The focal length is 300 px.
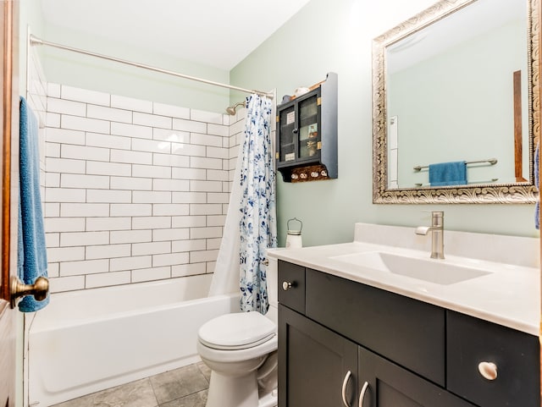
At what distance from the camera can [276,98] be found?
2.27 metres

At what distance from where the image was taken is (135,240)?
2475 millimetres

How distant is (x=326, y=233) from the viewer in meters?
1.82

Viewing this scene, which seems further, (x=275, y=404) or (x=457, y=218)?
(x=275, y=404)

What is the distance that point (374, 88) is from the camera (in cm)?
149

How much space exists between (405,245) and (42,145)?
2367 mm

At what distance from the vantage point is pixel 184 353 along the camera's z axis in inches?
79.5

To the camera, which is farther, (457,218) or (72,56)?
(72,56)

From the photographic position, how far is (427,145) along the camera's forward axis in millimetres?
1296

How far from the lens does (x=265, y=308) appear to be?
2113 mm

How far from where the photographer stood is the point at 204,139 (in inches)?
110

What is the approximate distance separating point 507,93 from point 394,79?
1.62 feet

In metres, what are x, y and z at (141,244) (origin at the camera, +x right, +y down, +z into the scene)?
(-1.09, 0.34, 2.50)

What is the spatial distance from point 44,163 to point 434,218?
246 cm

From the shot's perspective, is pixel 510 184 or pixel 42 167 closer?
pixel 510 184

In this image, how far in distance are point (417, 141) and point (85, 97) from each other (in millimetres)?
2358

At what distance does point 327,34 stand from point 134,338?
222cm

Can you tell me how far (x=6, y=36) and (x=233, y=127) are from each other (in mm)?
2347

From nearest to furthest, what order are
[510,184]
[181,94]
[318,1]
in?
1. [510,184]
2. [318,1]
3. [181,94]

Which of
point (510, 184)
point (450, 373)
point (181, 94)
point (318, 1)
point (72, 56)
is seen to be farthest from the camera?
point (181, 94)

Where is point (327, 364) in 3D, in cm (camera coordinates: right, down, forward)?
(19, 54, 99)

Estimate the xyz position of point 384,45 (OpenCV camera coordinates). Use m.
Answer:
(0.56, -0.78, 1.46)

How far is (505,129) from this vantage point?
1054 millimetres
